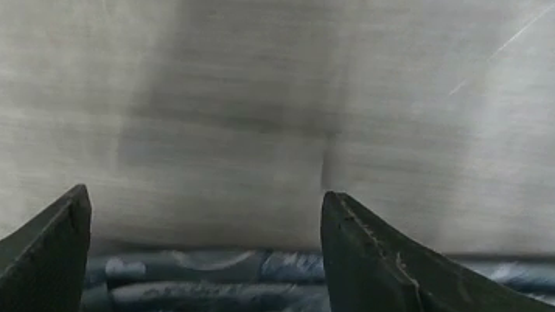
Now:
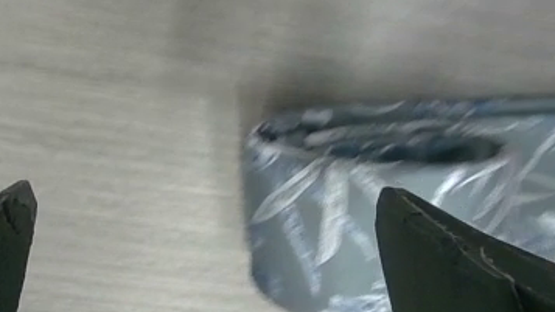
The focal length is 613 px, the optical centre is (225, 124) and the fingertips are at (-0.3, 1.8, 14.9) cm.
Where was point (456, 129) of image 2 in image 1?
[303, 306]
